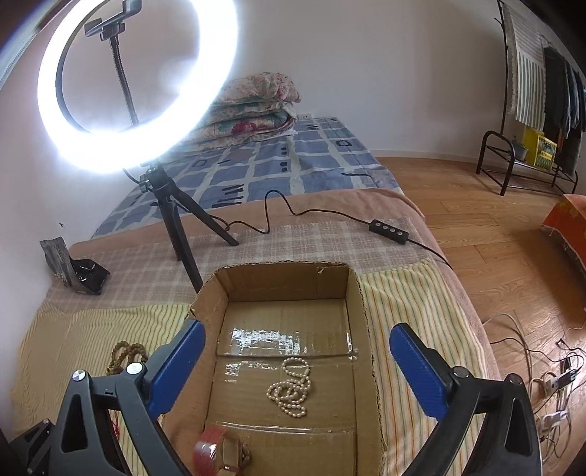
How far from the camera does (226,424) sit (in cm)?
16.6

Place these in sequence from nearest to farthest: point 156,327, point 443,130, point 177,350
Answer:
point 177,350 < point 156,327 < point 443,130

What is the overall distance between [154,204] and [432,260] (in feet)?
2.403

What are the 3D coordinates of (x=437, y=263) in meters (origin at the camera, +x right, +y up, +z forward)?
(0.226, -0.035, 0.303)

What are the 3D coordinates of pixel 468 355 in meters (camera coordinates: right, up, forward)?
(0.205, -0.131, 0.179)

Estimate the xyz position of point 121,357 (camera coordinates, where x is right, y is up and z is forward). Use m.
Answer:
(-0.253, -0.167, 0.229)

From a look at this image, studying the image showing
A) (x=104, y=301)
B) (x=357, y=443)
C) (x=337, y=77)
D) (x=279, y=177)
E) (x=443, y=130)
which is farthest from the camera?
(x=443, y=130)

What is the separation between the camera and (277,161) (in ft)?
2.400

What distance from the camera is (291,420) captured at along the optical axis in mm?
167

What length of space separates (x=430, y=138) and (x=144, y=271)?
1.839 metres

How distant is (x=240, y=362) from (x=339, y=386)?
110mm

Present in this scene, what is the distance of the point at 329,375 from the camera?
201 mm

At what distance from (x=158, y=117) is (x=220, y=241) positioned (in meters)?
0.262

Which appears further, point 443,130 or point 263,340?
point 443,130

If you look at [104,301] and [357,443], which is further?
[104,301]

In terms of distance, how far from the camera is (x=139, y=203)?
2.234 feet

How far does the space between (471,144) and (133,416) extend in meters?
2.135

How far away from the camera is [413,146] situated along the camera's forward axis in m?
1.431

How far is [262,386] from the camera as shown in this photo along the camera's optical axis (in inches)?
7.80

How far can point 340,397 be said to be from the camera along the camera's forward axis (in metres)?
0.181

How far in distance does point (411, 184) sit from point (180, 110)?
1.280 meters

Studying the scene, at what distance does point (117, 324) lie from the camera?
0.277 m

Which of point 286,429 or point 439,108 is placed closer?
point 286,429
